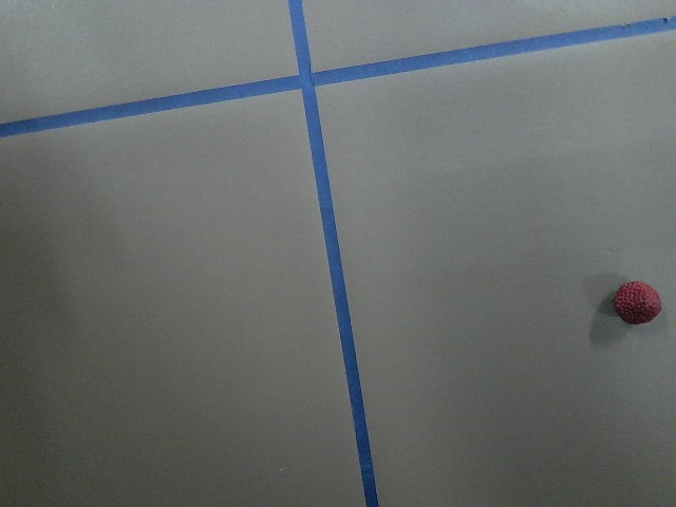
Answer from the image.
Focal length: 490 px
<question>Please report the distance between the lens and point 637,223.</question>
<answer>Estimated at 14.5in.</answer>
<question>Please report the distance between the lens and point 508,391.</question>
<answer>Estimated at 15.0in.</answer>
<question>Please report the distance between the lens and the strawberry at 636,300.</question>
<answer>Estimated at 13.7in.</answer>
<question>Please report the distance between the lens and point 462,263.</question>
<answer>Estimated at 14.7in.</answer>
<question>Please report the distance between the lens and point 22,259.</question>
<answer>Estimated at 14.7in.</answer>
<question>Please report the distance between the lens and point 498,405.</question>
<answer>Estimated at 15.0in.</answer>
